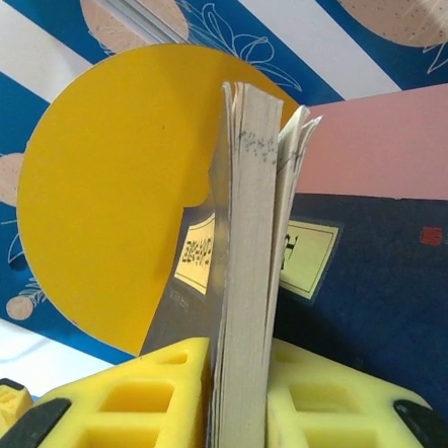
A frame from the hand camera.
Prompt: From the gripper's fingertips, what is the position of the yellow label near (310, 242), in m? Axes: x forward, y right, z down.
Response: [0.058, 0.031, -0.022]

